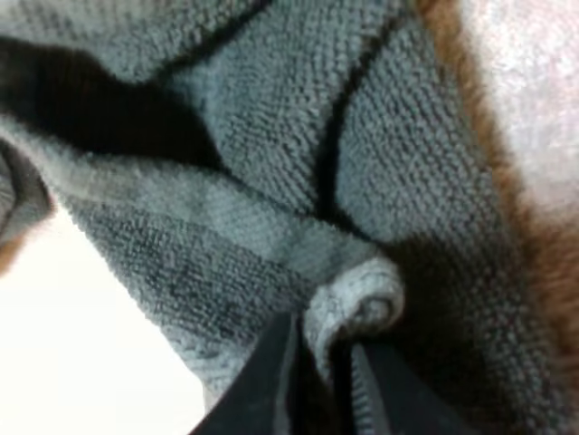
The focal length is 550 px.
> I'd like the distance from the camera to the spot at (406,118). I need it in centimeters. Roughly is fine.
11 cm.
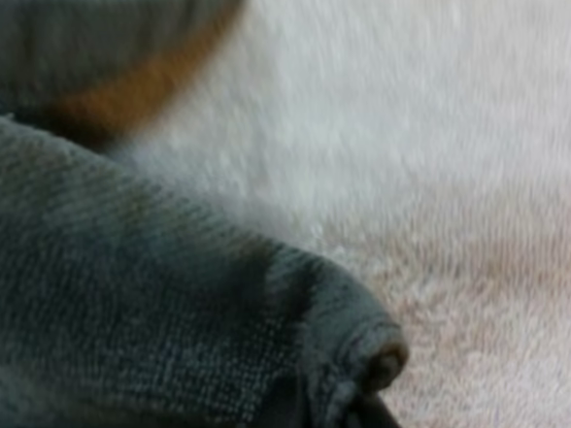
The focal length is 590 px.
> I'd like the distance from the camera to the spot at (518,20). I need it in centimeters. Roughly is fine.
22 cm.
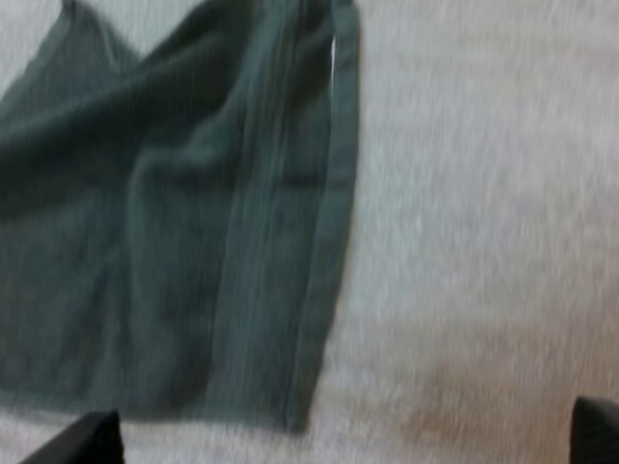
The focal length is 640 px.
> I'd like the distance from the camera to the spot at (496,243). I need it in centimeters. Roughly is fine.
36 cm.
